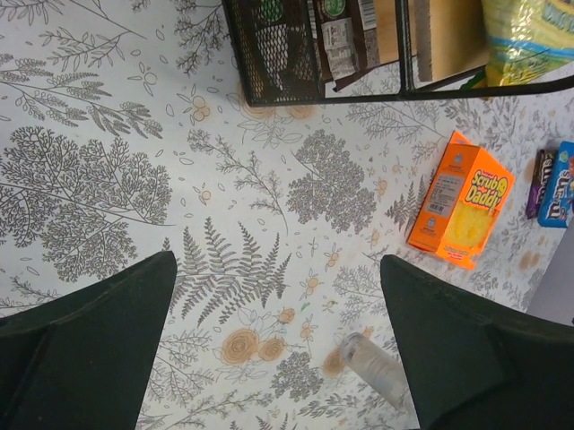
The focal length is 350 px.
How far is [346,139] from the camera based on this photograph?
34.4 cm

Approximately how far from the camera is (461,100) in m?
0.417

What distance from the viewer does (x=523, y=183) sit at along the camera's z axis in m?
0.552

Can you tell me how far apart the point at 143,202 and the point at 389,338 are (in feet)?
1.232

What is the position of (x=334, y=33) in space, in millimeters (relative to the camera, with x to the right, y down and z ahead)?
(43, -145, 274)

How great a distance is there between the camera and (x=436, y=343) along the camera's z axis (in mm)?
96

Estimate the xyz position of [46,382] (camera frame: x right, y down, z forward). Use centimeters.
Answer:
(-4.7, 3.3, 6.9)

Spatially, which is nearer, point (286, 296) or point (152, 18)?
point (152, 18)

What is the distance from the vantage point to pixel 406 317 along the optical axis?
11.9 centimetres

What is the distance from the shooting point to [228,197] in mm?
296

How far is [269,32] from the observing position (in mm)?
243

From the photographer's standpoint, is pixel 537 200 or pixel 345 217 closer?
pixel 345 217

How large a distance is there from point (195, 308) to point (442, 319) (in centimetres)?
25.2

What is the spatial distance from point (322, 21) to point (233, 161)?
12.9cm

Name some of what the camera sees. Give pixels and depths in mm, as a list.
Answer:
- shelf [269, 54]: 249 mm
- orange box [460, 208]: 407 mm

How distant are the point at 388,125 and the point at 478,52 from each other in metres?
0.217

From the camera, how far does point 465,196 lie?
0.405 m

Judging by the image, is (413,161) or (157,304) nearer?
(157,304)
